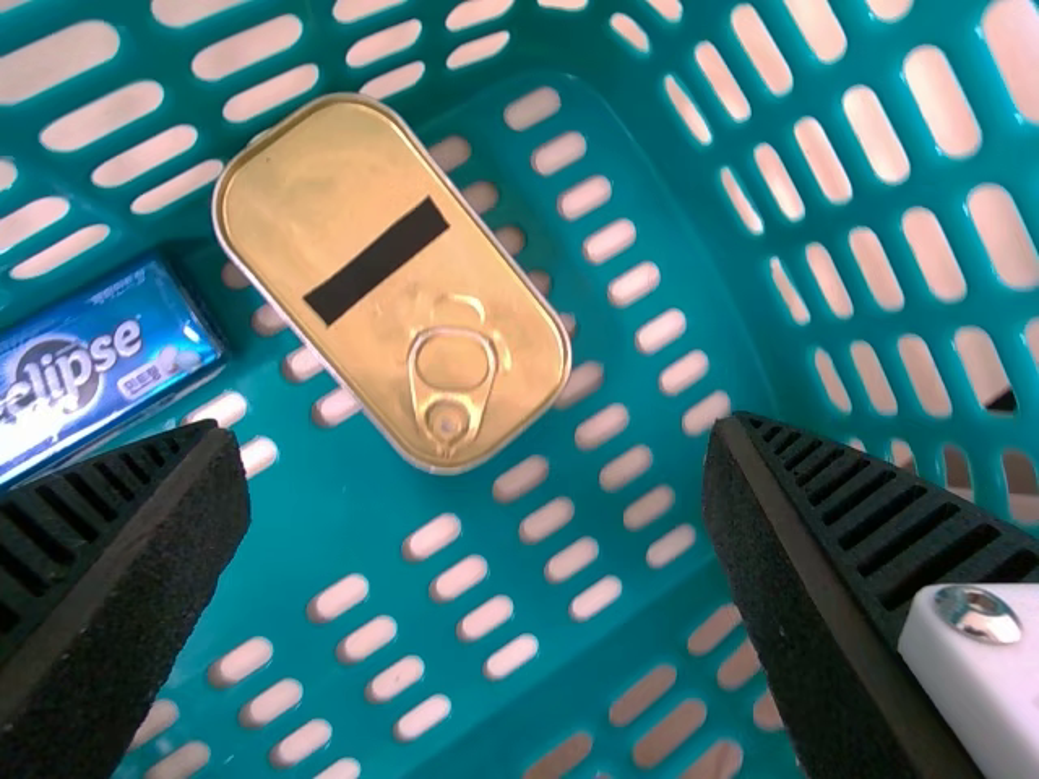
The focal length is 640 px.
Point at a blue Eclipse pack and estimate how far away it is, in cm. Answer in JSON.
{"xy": [103, 362], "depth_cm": 17.8}
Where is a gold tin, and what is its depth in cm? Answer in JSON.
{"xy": [372, 244], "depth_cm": 16.6}
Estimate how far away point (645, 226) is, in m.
0.231
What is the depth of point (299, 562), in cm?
21.2
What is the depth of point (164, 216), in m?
0.175
